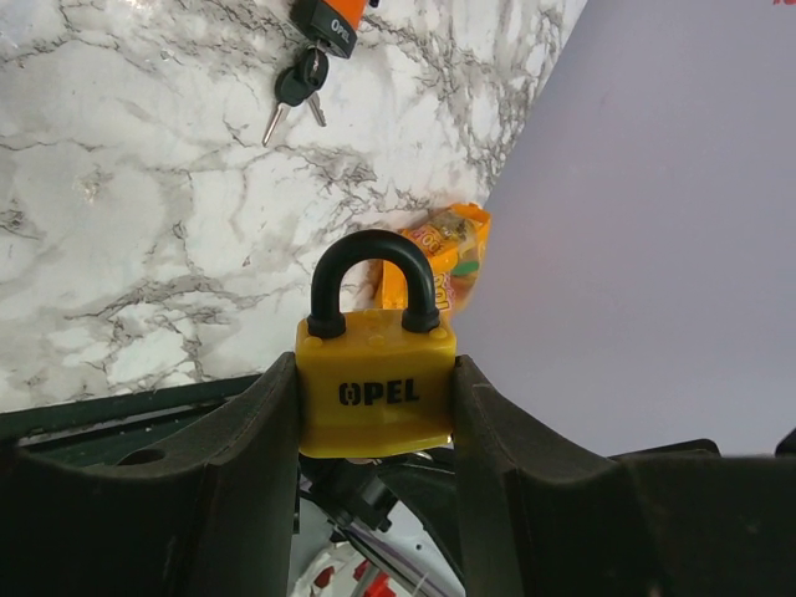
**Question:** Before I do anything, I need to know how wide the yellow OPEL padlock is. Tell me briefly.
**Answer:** About 43 mm, judging by the image.

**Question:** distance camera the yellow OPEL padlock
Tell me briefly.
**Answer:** I'd say 129 mm.

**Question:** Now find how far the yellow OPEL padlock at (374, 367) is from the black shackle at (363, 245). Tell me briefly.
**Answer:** Approximately 32 mm.

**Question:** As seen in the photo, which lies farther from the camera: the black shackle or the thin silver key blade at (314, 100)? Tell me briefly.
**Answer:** I think the thin silver key blade.

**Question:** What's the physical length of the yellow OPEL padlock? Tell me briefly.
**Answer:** 63 mm, roughly.

